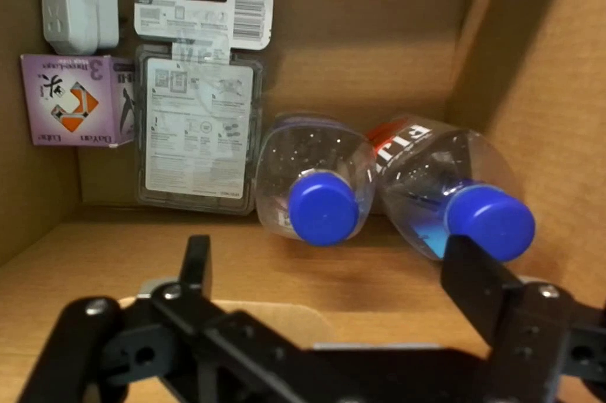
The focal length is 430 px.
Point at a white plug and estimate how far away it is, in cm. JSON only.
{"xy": [74, 24], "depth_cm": 28.3}
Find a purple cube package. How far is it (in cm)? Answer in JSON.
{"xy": [68, 100], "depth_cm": 29.3}
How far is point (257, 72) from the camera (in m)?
0.321
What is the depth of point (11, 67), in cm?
28.2
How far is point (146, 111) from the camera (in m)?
0.331
